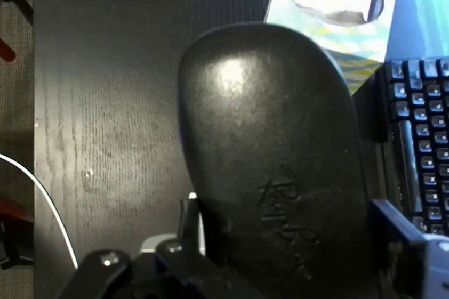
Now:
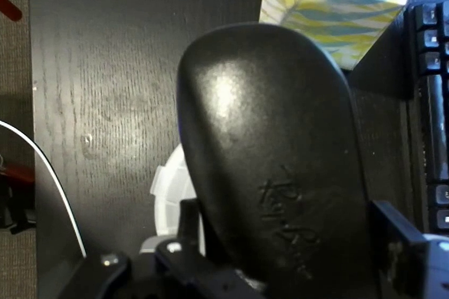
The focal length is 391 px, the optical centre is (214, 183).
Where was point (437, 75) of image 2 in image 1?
[407, 121]
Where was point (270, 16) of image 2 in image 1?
hidden
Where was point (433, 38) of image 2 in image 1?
[401, 90]
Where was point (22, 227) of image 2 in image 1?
[13, 262]
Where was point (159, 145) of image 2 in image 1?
[158, 180]
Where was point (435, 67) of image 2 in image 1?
[405, 115]
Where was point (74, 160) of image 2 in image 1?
[74, 194]
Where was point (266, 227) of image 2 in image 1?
moved
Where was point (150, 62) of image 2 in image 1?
[150, 103]
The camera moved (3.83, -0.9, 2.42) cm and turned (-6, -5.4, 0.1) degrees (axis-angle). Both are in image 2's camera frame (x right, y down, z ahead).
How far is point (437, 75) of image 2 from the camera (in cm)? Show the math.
Same point in image 1: (407, 121)
Lens distortion: small
Without the rotation = (407, 121) rotated by (6, 5.4, -0.1) degrees = (460, 73)
Parallax in x = 460 - 437 = 23 px
Pixels from centre = 460 - 214 = 246 px
Depth = (focal length × move right - pixels from centre × move ahead) / parallax = (391 × 3.83 - 246 × 2.42) / 23 = (1497.53 - 595.32) / 23 = 902.21 / 23 = 39.2 cm
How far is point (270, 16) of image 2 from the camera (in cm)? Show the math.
Same point in image 1: hidden, so can't triangulate
Estimated depth ≈ 37.3 cm
